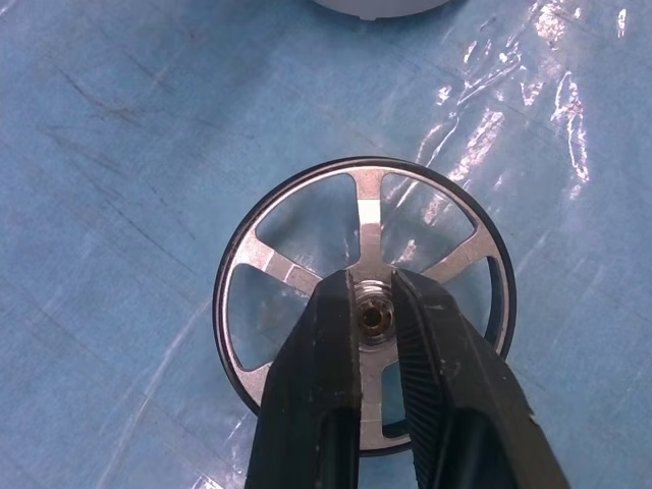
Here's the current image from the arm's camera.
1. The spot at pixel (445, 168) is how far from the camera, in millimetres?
139 mm or so.
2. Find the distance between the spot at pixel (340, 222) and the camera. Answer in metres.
That's 0.137 m.
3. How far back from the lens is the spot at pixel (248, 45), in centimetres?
Approximately 14.9 cm.
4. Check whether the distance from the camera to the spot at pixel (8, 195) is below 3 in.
No
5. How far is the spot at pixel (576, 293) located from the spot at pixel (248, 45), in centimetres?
Roughly 14.6 cm in a straight line.
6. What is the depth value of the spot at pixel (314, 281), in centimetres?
Estimated at 10.3 cm.
